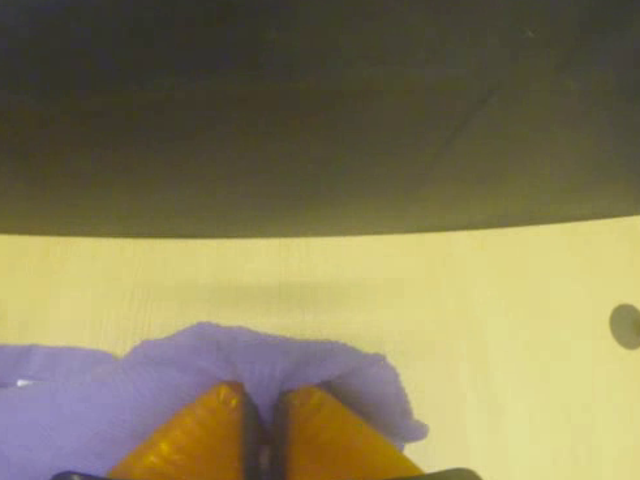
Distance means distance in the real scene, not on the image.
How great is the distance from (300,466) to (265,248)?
0.290m

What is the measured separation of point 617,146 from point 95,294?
1.580 ft

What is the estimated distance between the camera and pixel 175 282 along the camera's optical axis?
34.1 centimetres

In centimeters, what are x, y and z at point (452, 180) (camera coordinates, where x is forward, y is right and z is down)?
(32.1, 10.8, -5.1)

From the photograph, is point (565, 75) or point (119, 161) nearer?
point (565, 75)

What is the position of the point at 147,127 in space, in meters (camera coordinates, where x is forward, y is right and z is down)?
(0.246, -0.111, -0.082)

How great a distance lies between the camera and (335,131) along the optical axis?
0.262m

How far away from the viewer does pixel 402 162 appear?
0.295 m

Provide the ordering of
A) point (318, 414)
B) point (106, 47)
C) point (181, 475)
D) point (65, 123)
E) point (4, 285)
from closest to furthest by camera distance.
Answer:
point (181, 475)
point (318, 414)
point (106, 47)
point (65, 123)
point (4, 285)

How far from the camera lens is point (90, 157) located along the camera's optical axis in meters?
0.266

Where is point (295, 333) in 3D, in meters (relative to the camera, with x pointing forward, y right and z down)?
(0.319, -0.018, 0.083)

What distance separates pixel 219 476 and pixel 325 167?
0.808ft

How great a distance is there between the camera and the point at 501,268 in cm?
37.4

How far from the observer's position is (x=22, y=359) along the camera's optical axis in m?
0.254

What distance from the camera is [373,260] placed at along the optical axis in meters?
0.371

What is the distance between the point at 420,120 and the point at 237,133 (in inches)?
4.73

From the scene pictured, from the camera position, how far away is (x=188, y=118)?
0.241 m

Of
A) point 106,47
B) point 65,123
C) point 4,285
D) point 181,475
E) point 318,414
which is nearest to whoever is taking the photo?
point 181,475

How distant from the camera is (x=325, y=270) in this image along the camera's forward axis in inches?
14.22

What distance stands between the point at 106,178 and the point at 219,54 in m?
0.157

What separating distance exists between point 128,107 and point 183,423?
21.2 cm

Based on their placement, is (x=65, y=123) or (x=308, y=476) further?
(x=65, y=123)
